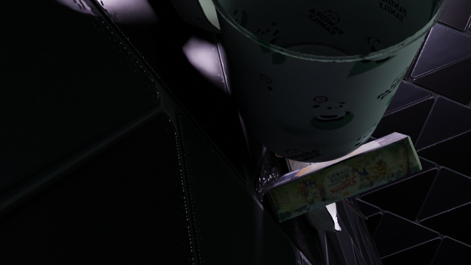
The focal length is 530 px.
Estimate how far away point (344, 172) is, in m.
0.679
